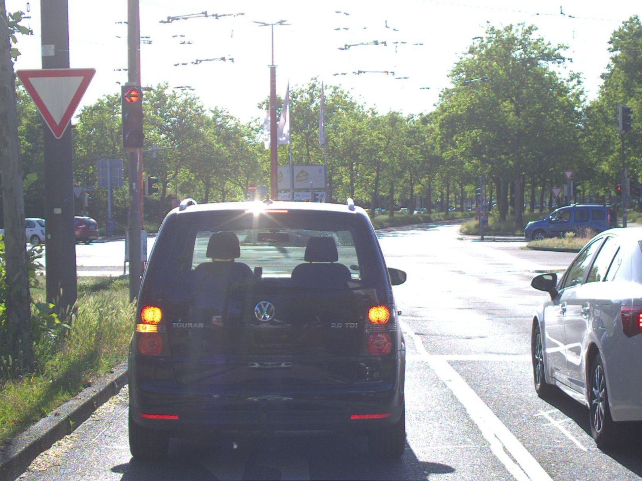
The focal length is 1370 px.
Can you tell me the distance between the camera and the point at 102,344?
13698 millimetres

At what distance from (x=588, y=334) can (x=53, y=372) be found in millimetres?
4899

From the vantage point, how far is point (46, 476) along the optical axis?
8.16 metres

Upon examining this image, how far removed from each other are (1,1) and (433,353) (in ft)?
20.7

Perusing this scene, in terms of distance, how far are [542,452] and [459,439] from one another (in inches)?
28.6

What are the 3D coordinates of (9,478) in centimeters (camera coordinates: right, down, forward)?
(-171, 130, 753)

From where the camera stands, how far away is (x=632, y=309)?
8.57 m

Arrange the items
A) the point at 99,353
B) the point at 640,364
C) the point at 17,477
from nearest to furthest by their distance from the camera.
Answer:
1. the point at 17,477
2. the point at 640,364
3. the point at 99,353

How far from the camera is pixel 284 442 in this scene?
350 inches

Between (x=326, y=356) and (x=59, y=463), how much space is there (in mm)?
1875

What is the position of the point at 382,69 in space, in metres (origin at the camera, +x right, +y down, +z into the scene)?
(1.64, -4.54, 36.71)

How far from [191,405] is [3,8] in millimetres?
5624

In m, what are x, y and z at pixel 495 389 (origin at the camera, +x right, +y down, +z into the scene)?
(1.57, 1.33, 12.42)

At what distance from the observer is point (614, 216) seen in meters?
62.9

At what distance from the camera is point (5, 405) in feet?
31.8

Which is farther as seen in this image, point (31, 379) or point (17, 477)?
point (31, 379)

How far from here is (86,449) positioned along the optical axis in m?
9.12

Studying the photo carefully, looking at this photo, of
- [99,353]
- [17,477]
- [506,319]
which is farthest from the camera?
[506,319]

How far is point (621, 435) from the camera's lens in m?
8.88

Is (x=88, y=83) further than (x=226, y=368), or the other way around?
(x=88, y=83)

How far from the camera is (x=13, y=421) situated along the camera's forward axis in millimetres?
9273

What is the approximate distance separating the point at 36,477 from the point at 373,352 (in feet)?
6.91

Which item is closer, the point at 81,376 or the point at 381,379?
the point at 381,379
